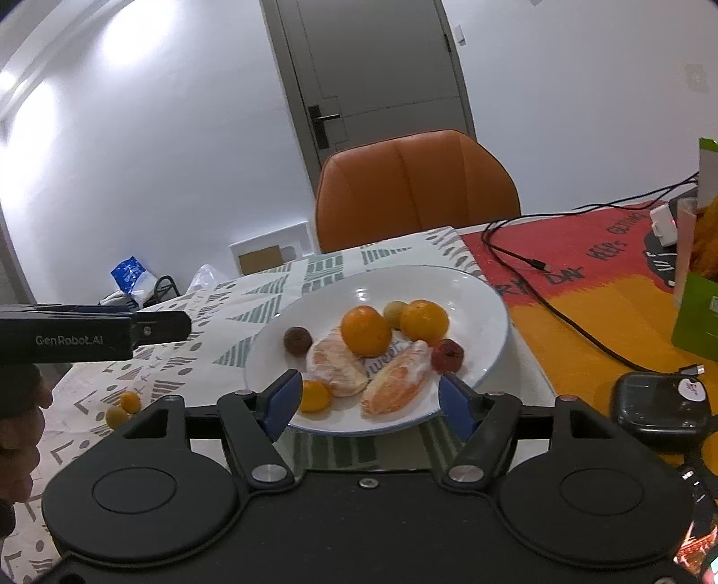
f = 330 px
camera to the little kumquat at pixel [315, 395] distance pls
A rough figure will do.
9 in

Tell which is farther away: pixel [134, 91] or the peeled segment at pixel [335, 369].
pixel [134, 91]

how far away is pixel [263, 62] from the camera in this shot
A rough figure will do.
53 in

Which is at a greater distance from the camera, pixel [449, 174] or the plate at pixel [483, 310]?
pixel [449, 174]

